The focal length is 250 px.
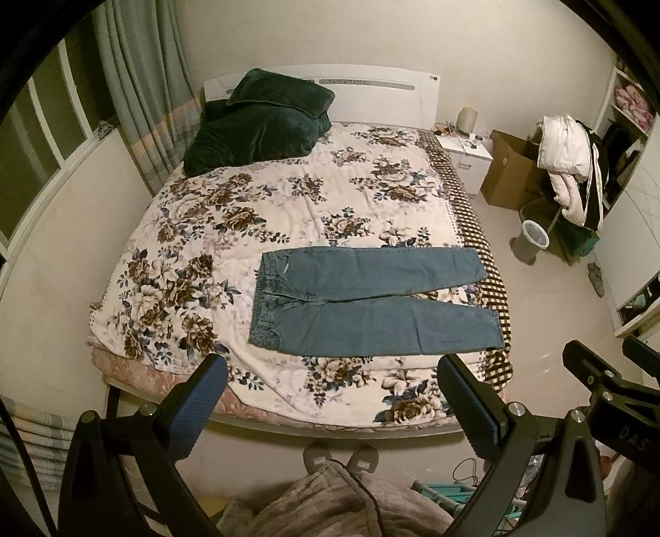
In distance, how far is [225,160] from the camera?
1.21m

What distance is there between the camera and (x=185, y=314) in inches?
30.53

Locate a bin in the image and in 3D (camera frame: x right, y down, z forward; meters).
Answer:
[532, 240], at (1.353, -0.259, 1.285)

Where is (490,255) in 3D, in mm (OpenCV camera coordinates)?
(658, -97, 895)

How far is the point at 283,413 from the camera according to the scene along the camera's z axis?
646 mm

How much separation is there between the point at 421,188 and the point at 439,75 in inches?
41.63

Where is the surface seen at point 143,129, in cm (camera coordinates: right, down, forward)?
(-109.2, -86.9, 97.9)

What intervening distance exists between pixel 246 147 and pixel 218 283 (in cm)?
81.3

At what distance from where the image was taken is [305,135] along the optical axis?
121.9cm

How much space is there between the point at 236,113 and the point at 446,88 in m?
1.46

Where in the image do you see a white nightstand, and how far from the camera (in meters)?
[468,159], 1.463 meters

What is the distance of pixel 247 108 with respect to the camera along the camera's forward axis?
1.21 m

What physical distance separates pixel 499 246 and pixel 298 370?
1.62 meters

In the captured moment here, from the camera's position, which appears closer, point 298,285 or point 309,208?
point 298,285

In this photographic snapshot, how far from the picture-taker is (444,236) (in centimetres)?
93.9

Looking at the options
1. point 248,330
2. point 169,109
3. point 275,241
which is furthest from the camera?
point 169,109

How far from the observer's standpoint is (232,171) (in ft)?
3.95

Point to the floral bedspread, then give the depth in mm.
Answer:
[256, 215], 1012 mm

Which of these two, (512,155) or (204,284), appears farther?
(512,155)

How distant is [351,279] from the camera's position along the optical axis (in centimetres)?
83.9

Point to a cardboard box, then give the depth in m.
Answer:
[512,172], 1.429 m
